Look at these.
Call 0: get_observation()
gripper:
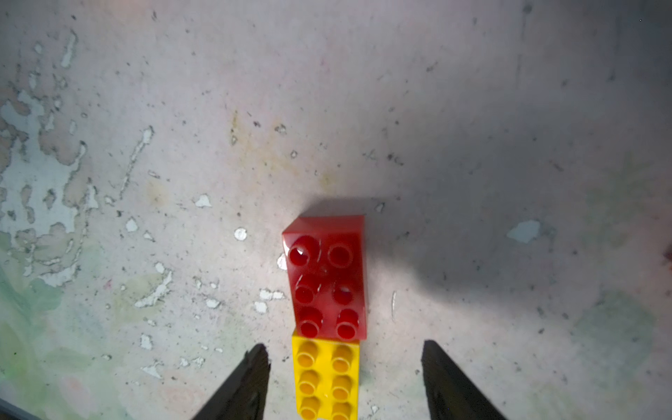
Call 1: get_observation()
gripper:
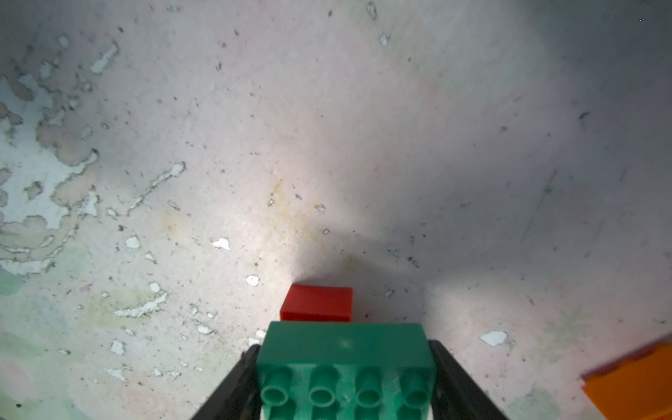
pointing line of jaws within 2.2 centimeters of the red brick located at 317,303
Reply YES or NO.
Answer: YES.
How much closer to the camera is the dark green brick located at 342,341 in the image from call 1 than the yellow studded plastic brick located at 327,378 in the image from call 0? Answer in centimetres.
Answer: 2.9 centimeters.
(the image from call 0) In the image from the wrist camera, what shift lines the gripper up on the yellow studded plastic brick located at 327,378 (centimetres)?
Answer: 0.6 centimeters left and 2.7 centimeters down.
